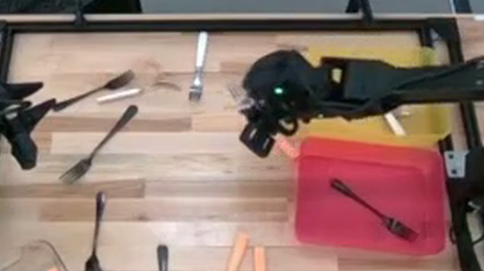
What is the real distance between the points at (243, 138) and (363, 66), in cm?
21.1
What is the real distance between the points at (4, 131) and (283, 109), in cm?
40.9
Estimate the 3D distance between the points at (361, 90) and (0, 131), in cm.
50.4
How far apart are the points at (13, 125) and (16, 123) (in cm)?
0.8
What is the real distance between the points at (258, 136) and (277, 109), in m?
0.052
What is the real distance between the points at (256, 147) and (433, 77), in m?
0.279
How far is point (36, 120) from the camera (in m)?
0.852
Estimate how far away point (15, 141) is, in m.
0.783
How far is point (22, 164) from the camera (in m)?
0.795
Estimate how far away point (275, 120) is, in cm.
90.8
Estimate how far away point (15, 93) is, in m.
0.855
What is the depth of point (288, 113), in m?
0.862
